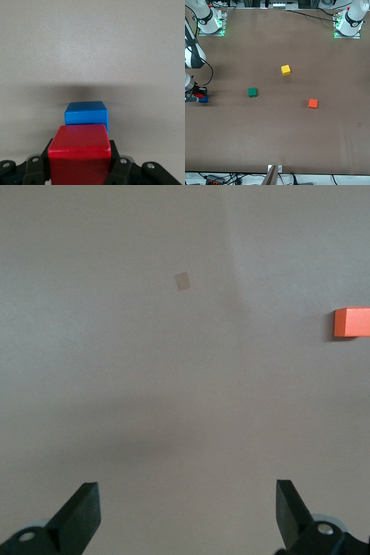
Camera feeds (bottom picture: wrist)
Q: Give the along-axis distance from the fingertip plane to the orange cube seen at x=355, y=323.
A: Looks like 35.0 cm.
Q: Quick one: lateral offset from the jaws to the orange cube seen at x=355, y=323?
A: Something like 25.8 cm right.
